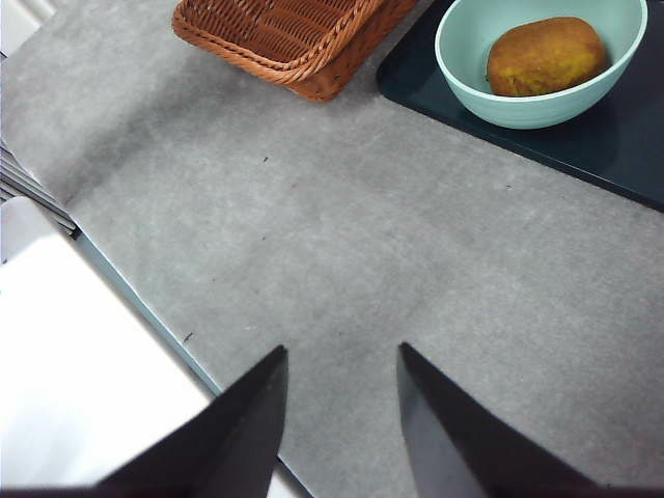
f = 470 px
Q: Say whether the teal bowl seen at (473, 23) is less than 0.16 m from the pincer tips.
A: no
